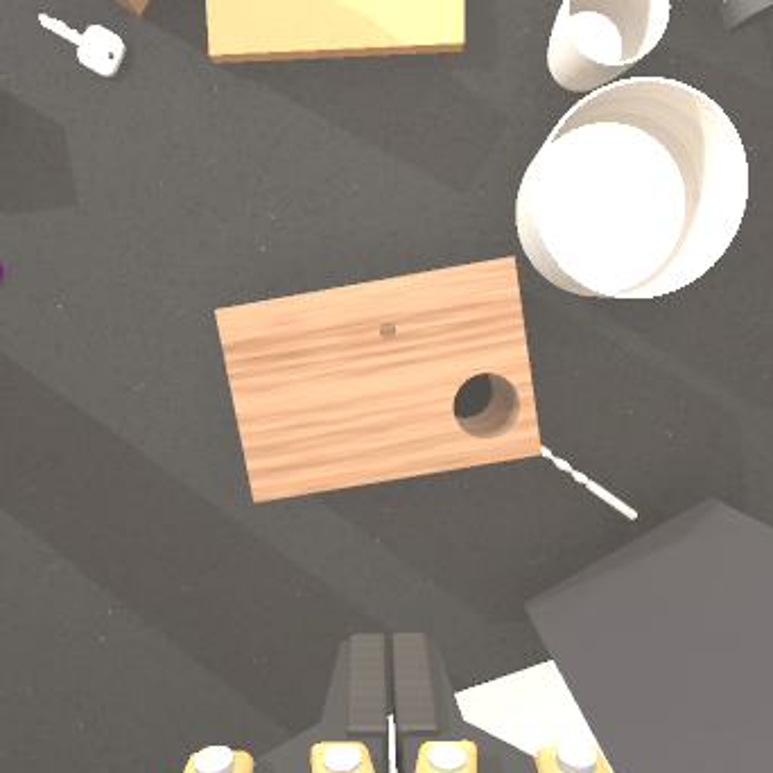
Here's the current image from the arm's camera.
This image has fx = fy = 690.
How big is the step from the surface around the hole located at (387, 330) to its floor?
0.008 m

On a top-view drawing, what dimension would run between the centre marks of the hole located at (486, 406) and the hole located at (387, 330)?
0.059 m

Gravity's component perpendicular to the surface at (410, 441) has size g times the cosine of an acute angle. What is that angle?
0°

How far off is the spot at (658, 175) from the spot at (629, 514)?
0.194 m

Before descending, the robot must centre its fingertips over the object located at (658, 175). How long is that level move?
0.173 m

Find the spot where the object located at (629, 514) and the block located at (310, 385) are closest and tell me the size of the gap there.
0.013 m

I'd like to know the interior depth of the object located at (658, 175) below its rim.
0.056 m

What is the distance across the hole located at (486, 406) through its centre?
0.032 m

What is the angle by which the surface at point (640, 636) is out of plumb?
0°

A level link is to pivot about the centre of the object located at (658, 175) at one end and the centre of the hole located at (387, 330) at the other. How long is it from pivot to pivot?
0.139 m

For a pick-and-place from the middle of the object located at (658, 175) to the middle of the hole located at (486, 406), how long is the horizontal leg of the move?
0.126 m

